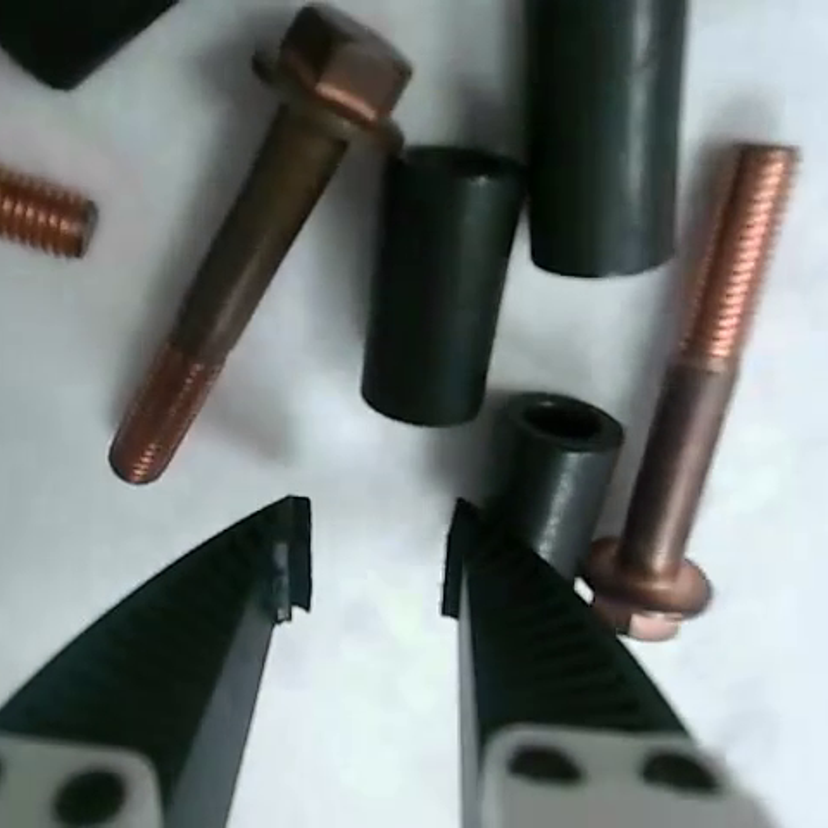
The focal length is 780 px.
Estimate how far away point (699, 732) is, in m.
0.153
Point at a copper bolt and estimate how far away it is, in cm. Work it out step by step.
Position in the image: (640, 577)
Endpoints: (637, 638), (735, 152)
Span in the image = √((735 - 637)² + (638 - 152)²) = 496 px
Actual span ≈ 7.1 cm
Depth = focal length × actual span / span in the image = 780 × 7.1 / 496 = 11.2 cm
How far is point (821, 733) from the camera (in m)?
0.152
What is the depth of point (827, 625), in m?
0.139
